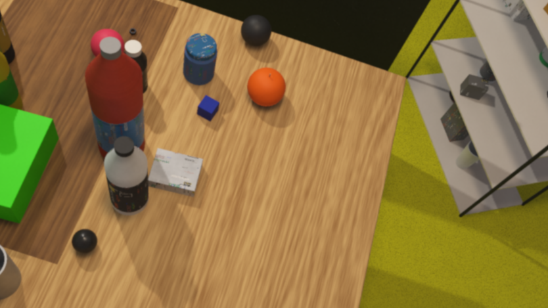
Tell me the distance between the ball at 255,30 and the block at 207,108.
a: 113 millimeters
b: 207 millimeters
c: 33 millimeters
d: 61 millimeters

b

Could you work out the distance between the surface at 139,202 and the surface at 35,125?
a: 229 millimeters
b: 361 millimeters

a

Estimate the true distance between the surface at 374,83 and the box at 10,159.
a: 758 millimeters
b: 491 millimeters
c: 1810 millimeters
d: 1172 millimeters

a

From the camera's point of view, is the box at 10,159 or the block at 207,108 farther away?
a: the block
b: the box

a

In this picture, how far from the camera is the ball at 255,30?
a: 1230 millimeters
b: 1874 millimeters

a

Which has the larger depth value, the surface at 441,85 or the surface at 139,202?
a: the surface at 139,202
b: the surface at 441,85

b

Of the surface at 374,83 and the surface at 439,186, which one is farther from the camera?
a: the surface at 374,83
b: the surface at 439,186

b

